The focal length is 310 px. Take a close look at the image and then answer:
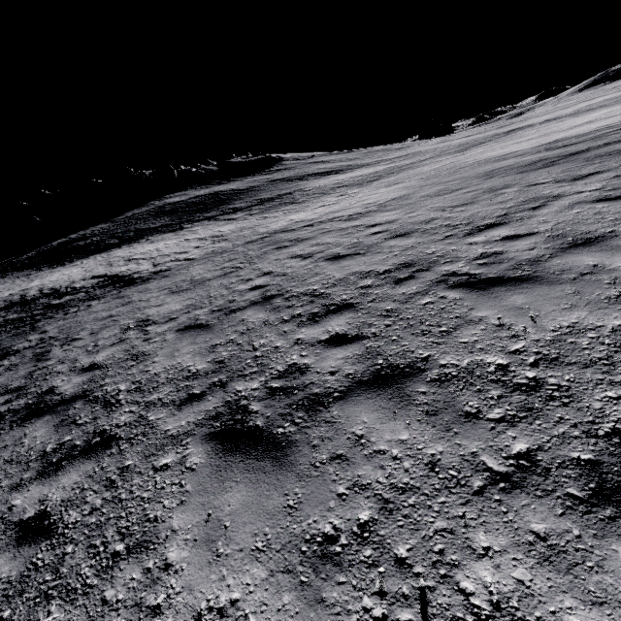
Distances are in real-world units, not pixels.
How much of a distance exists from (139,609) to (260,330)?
3947 mm

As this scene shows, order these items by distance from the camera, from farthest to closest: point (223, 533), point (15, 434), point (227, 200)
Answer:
point (227, 200) → point (15, 434) → point (223, 533)

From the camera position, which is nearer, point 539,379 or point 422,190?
point 539,379

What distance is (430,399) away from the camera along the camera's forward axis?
10.2ft

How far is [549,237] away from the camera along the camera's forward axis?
5.47 m

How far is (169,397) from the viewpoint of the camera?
4.71 metres

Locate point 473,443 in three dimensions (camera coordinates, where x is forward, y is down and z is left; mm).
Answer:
(2578, 1108, -1349)

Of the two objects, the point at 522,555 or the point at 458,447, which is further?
the point at 458,447

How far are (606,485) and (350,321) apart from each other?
338 centimetres

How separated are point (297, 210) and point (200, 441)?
21.1 metres

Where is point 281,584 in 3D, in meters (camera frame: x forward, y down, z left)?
(2.14, 1.89, 0.20)

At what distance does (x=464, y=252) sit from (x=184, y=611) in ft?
20.8

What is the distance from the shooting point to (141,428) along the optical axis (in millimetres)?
4258

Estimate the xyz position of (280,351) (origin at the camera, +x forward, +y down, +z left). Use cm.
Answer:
(485, 64, 46)

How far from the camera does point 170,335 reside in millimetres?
7023

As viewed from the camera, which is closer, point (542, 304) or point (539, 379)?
point (539, 379)

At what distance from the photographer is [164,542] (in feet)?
8.79

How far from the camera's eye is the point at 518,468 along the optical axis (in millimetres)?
2303

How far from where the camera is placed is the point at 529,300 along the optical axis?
4.04 meters

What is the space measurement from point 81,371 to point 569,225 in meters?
10.3

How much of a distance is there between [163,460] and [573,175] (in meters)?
11.7

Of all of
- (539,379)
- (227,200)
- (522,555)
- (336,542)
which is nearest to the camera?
(522,555)

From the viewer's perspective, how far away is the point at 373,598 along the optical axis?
1.92m
